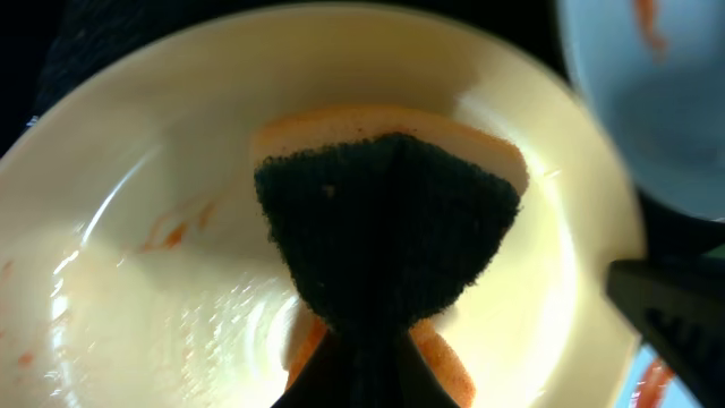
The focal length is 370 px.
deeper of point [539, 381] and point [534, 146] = point [539, 381]
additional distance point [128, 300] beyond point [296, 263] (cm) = 3
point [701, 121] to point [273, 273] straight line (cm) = 15
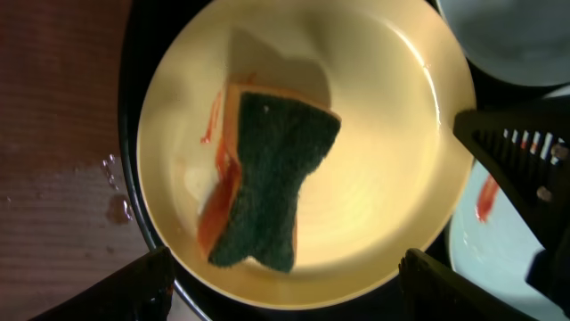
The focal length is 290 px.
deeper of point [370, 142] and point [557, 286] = point [370, 142]
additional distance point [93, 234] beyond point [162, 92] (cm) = 3
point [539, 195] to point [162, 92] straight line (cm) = 17
